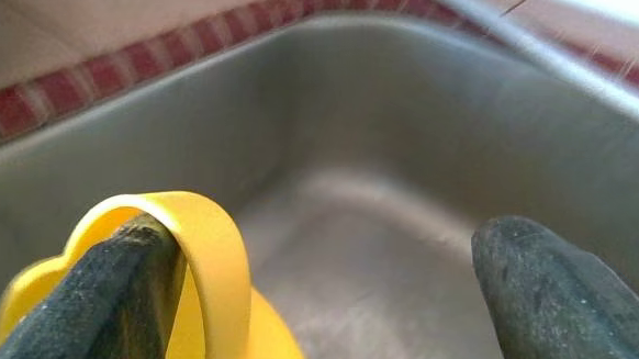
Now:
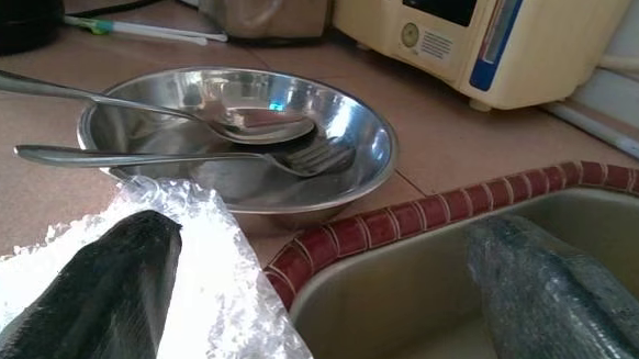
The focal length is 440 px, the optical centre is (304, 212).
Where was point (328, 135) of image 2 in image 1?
out of view
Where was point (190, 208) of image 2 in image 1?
out of view
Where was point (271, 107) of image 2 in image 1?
out of view
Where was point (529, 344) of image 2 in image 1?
on the gripper
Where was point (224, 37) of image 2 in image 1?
out of view
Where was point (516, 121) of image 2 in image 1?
out of view
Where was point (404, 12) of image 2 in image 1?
out of view
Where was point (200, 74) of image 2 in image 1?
out of view
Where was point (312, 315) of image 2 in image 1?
out of view
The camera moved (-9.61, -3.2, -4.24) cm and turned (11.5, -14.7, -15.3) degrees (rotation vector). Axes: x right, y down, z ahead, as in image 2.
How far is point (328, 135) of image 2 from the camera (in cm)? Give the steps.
Same point in image 1: out of view, so can't triangulate
Depth ≈ 27.8 cm
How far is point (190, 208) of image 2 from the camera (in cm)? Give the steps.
Same point in image 1: out of view, so can't triangulate
Depth ≈ 15.3 cm
